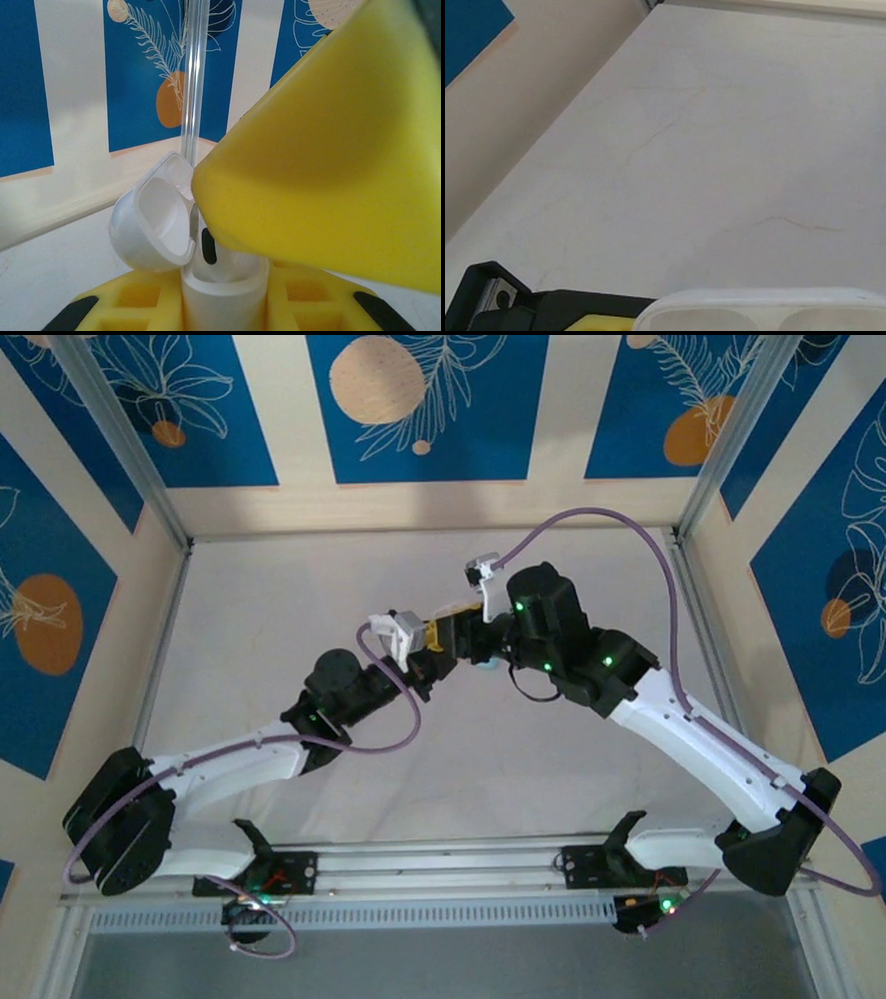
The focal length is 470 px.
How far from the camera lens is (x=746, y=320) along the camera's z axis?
3.63 inches

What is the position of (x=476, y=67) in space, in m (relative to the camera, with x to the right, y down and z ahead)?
(-0.272, -0.140, 0.690)

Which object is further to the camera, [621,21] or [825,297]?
[621,21]

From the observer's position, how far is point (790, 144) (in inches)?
21.13

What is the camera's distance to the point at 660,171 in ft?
1.93

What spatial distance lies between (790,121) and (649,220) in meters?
0.20

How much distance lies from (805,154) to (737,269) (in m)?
0.15

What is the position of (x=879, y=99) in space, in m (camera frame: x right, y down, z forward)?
(0.238, -0.072, 0.529)

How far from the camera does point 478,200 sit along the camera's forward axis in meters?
0.73

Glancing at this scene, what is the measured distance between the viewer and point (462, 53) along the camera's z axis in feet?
2.19

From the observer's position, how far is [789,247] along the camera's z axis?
45.7 centimetres

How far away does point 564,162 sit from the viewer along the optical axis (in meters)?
0.67

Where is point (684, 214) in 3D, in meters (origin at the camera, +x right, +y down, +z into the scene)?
(0.021, 0.055, 0.532)

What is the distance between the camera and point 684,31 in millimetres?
755

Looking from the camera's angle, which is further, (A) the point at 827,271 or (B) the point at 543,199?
(B) the point at 543,199

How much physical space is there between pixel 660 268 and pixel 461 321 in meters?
0.38

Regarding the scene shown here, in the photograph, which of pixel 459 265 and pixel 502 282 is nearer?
pixel 502 282

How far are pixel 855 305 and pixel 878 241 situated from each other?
1.241 feet

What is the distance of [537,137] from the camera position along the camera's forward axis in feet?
2.55

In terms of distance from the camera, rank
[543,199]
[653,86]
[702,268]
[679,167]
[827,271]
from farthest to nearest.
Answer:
[653,86], [543,199], [679,167], [702,268], [827,271]

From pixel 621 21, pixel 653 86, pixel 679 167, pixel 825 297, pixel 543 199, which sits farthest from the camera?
pixel 621 21

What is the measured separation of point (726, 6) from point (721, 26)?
65 millimetres

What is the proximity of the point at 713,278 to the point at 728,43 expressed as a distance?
0.37 m
